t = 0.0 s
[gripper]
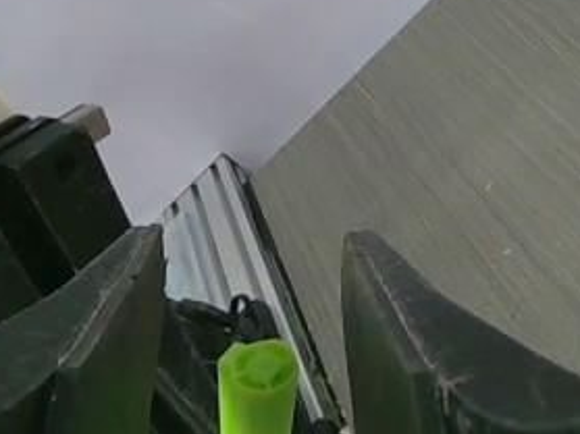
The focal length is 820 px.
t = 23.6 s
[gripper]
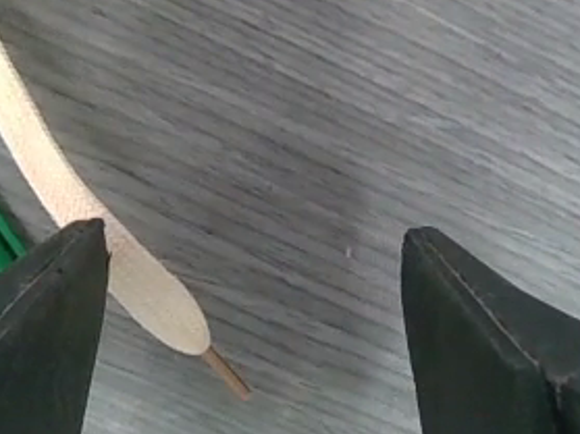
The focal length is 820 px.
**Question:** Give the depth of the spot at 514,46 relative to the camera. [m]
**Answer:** 0.177

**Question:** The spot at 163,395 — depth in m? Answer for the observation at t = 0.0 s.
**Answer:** 0.197

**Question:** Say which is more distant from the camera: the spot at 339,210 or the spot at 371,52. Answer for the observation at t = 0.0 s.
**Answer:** spot at 371,52

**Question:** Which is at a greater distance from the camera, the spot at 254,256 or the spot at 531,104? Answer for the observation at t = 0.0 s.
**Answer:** spot at 254,256

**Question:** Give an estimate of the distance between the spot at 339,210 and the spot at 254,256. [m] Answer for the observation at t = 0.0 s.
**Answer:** 0.089

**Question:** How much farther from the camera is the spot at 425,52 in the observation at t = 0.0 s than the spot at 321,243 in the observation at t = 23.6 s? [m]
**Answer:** 0.499

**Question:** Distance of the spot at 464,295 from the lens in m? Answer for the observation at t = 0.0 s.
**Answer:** 0.528

